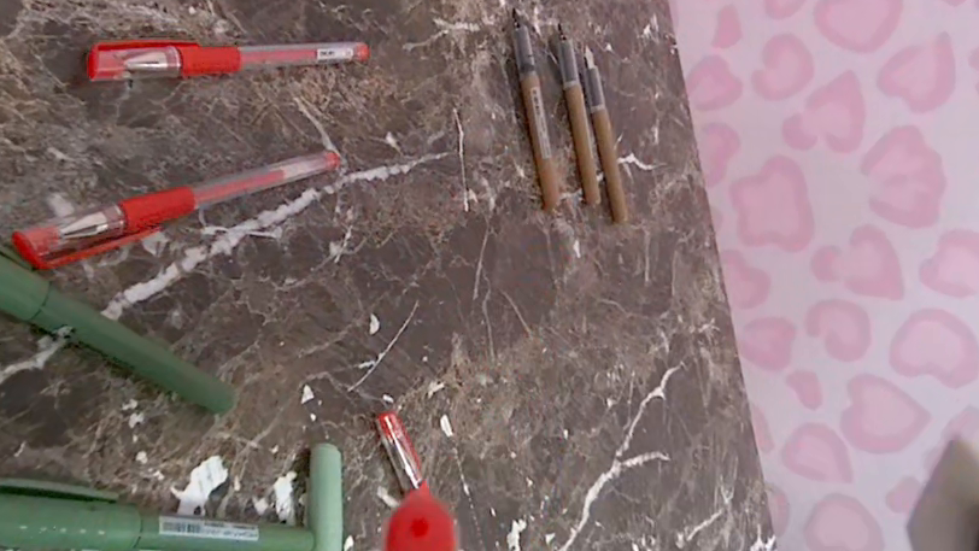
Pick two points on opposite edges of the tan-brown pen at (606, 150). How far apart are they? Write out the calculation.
Physical size ≈ 11.8 cm
Endpoints: (585, 58), (624, 222)
Apparent size = √((624 − 585)² + (222 − 58)²) = 169 px
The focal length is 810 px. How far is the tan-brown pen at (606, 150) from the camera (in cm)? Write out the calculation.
Depth = focal length × physical size ÷ apparent size = 810 × 11.8 ÷ 169 = 56.6 cm
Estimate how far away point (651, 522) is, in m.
0.578
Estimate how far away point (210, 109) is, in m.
0.324
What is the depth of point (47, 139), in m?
0.268
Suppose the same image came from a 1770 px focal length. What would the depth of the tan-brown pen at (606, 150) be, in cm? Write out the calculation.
Depth = focal length × physical size ÷ apparent size = 1770 × 11.8 ÷ 169 = 123.6 cm
